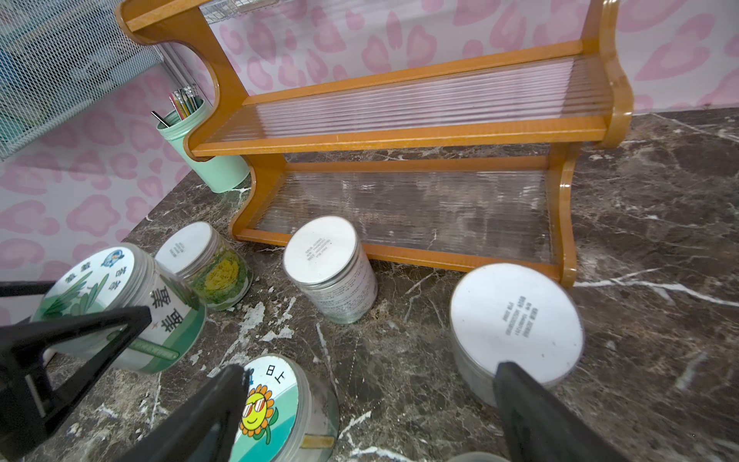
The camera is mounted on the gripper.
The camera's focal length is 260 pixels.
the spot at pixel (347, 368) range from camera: 29.6 cm
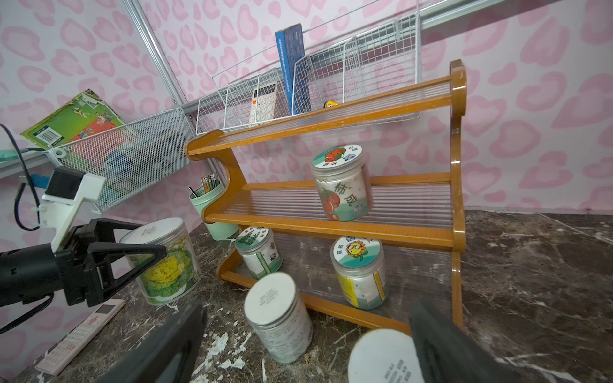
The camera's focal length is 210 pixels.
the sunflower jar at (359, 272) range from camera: 31.9 cm
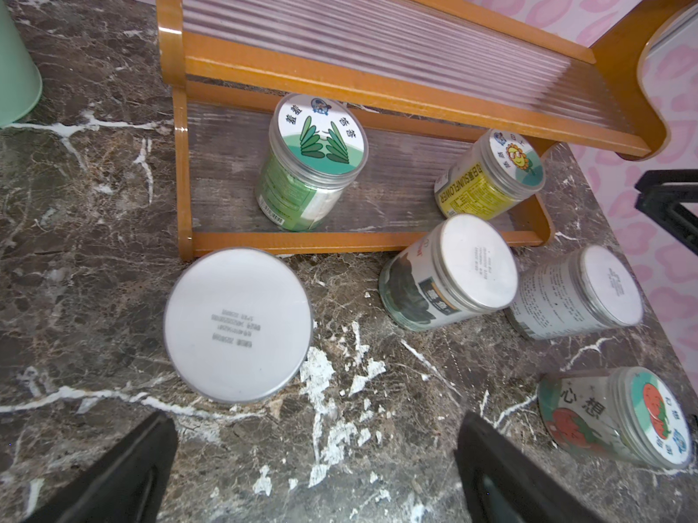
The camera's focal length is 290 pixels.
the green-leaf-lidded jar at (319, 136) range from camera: 23.2 cm
